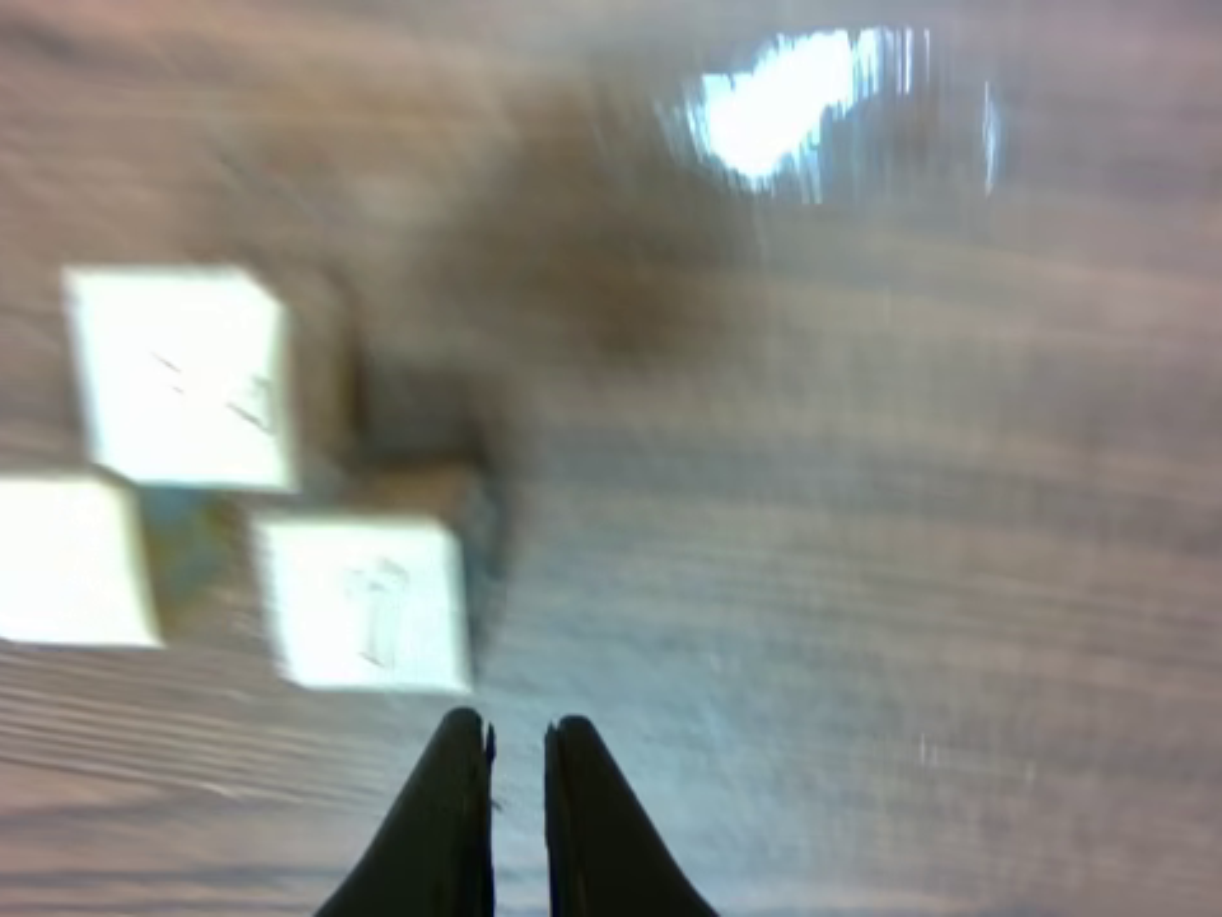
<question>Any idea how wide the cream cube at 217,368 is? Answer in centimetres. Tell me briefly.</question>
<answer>The estimated width of the cream cube at 217,368 is 4.2 cm.</answer>
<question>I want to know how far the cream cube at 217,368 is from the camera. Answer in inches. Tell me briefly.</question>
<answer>The distance between the lens and the cream cube at 217,368 is 4.5 in.</answer>
